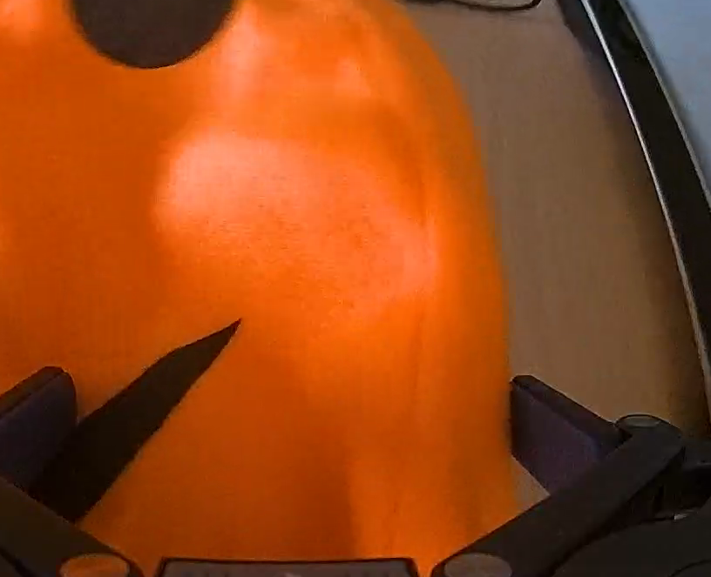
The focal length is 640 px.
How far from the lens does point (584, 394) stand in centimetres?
20.0

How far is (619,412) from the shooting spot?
19.9 centimetres

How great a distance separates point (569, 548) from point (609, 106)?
0.871 ft

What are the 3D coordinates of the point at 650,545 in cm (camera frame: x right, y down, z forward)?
(3.2, 2.8, 6.2)

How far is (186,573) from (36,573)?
0.050ft

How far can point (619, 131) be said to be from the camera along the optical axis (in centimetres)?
27.6

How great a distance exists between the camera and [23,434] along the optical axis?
99 millimetres

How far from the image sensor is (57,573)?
2.19 inches

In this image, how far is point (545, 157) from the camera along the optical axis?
0.251 meters

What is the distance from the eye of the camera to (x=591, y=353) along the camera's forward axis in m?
0.209

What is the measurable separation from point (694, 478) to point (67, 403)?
0.109m

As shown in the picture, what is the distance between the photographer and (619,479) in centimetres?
7.7

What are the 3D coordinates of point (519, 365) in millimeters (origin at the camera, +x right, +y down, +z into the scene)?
(51, 24, 199)

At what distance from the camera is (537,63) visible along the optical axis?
28.5cm

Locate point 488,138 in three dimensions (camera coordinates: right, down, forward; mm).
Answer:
(52, -57, 248)

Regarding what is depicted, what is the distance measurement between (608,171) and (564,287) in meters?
0.071
